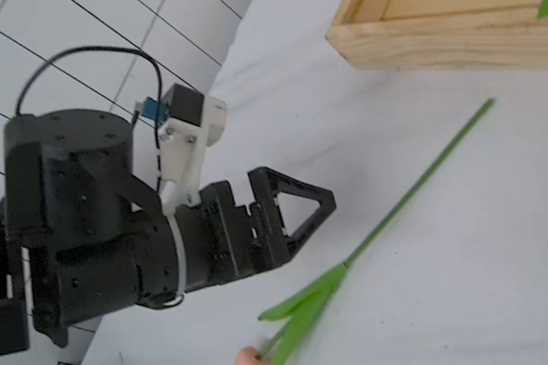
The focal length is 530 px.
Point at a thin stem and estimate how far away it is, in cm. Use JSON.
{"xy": [487, 104], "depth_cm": 43.3}
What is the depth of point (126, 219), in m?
0.320
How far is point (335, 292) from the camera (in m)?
0.459
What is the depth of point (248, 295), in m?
0.533
